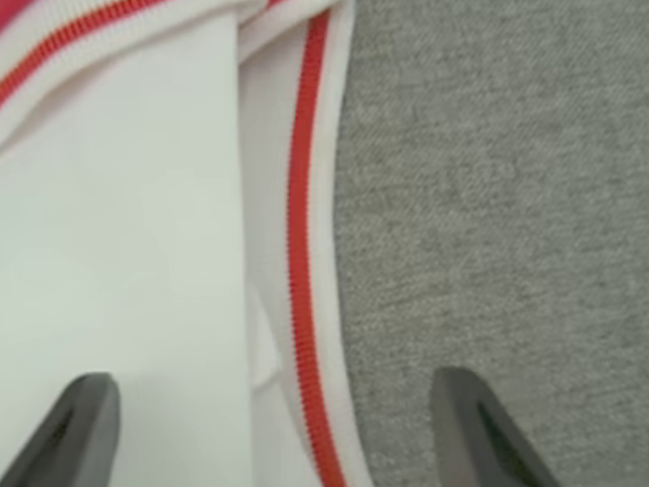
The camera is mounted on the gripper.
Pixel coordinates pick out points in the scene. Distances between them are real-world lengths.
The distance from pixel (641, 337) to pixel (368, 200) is 48 mm.
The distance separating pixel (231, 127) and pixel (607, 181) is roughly 62 mm.
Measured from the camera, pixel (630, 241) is 131 mm away.
